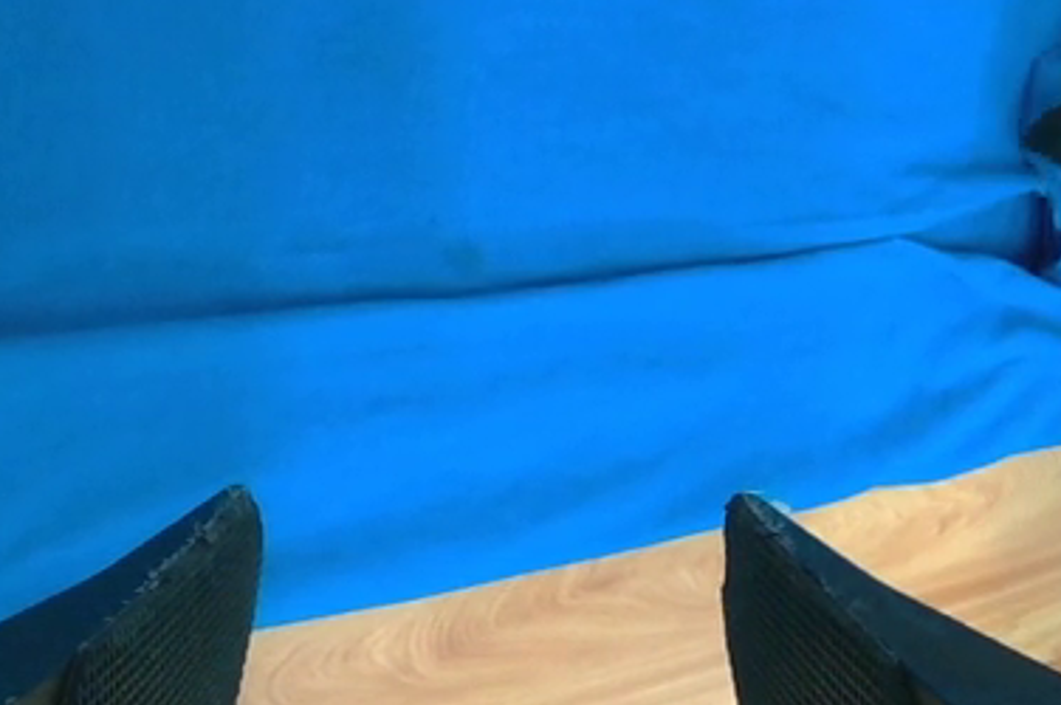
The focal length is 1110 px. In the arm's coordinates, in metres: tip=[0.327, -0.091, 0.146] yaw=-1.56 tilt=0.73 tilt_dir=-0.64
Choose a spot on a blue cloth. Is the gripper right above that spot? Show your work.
Blue cloth: pixel (461, 133)
Spot straight below the gripper: (225, 314)
Offset right in the picture ≈ 0.062 m
Offset up in the picture ≈ 0.039 m
Picture right, in the arm's axes = (cos(yaw), sin(yaw)) = (cos(-1.56), sin(-1.56)) = (0.011, -1.000)
Picture up, in the arm's axes = (-sin(yaw), cos(yaw)) = (1.000, 0.011)
Move = offset right × picture right + offset up × picture up = 0.062 × (0.011, -1.000) + 0.039 × (1.000, 0.011) = (0.040, -0.062) m
Goal = tip + move = (0.327, -0.091) + (0.040, -0.062) = (0.367, -0.153) m
Distance to move = √(0.040² + (-0.062)²) = 0.074 m
Lined up (within 0.02 m)? 0.074 ≥ 0.02, so no
